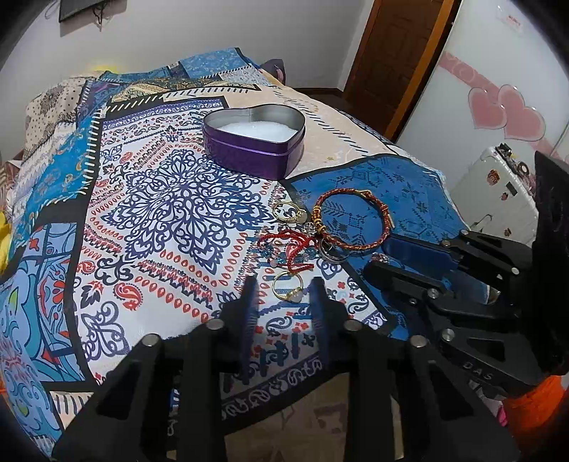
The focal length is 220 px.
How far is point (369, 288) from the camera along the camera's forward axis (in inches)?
5.10

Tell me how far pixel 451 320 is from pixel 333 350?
0.070m

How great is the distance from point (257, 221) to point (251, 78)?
57.9 centimetres

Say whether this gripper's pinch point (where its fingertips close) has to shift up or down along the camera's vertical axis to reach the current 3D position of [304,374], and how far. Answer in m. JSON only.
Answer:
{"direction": "down", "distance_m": 0.037}

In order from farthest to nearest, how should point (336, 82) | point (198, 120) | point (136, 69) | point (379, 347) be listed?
point (336, 82) > point (136, 69) > point (198, 120) > point (379, 347)

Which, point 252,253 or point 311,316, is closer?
point 311,316

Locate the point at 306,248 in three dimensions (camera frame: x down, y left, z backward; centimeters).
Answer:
(1.3, -1.4, -14.4)

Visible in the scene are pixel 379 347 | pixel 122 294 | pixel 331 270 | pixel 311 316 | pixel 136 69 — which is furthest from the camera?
pixel 136 69

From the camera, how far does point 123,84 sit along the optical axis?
389 millimetres

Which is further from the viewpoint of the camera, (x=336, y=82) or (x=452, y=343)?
(x=336, y=82)

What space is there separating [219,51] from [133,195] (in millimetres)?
708

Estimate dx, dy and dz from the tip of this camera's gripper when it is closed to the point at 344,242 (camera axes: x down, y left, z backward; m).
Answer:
(-0.026, -0.042, -0.020)

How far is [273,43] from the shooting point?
45.87 inches

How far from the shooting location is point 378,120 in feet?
5.380

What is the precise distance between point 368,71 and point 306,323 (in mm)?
2116

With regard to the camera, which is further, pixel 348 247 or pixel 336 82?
pixel 336 82

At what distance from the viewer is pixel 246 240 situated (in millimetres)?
142

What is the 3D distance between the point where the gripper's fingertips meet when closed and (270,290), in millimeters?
12

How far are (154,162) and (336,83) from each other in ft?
7.409

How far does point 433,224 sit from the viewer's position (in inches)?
6.58

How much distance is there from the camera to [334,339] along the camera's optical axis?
0.073 meters

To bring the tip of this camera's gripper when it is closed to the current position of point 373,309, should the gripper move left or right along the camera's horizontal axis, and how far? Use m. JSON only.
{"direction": "right", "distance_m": 0.054}

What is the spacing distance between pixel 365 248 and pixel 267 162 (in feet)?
0.325

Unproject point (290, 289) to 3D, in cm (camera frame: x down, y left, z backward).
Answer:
(3.5, -0.3, -12.4)

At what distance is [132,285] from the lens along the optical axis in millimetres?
90

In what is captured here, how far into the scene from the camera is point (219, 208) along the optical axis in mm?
155

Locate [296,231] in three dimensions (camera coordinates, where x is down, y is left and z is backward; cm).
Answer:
(0.2, -0.7, -15.1)
